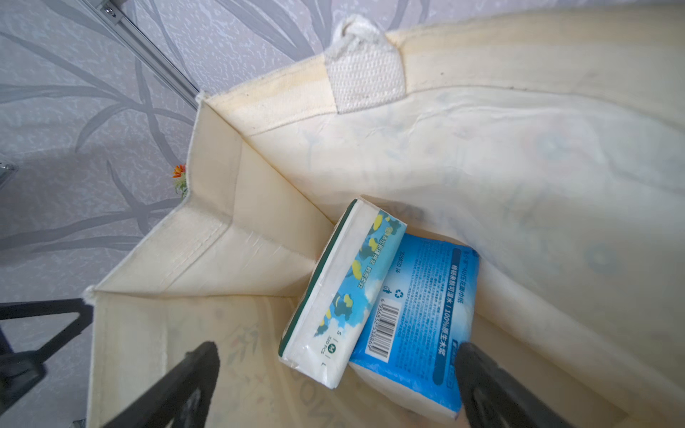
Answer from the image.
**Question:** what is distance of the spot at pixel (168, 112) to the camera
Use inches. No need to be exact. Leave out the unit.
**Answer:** 23

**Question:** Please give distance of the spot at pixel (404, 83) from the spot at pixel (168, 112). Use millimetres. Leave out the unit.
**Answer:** 661

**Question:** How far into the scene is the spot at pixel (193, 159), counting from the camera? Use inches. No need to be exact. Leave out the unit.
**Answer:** 5

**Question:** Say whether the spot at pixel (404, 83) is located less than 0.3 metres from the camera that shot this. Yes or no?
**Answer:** yes

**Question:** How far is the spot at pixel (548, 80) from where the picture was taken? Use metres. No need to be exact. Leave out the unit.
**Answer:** 0.09

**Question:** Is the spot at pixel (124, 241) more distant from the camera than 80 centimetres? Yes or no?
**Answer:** no

